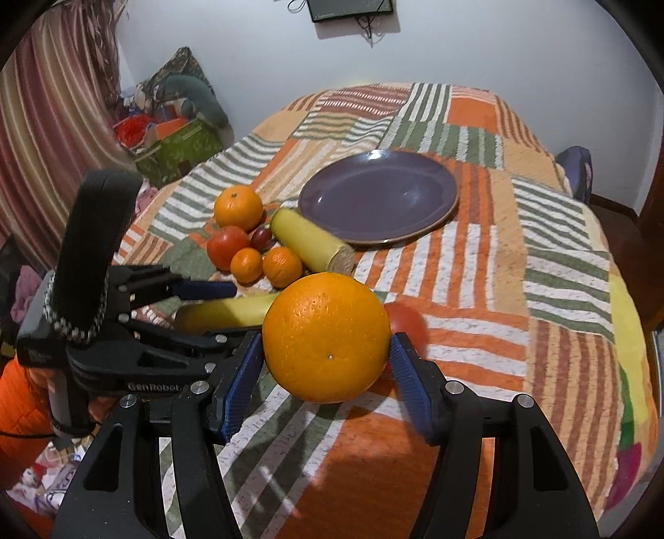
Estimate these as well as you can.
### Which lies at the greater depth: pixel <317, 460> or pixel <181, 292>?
pixel <181, 292>

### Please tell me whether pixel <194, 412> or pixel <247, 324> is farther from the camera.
pixel <247, 324>

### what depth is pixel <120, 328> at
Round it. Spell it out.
ten centimetres

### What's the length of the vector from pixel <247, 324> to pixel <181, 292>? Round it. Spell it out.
six centimetres

